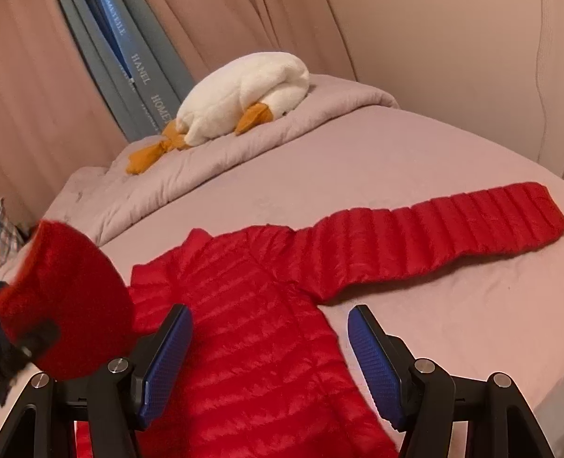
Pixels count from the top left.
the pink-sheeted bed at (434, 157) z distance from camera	20.0 inches.
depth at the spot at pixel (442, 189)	17.1 inches.
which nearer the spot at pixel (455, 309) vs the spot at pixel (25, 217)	The spot at pixel (455, 309).
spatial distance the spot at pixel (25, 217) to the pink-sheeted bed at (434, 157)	79.9 inches.
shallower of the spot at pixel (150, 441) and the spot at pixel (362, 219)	The spot at pixel (150, 441).
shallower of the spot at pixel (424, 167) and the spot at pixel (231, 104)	The spot at pixel (424, 167).
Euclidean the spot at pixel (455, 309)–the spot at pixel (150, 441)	15.4 inches.
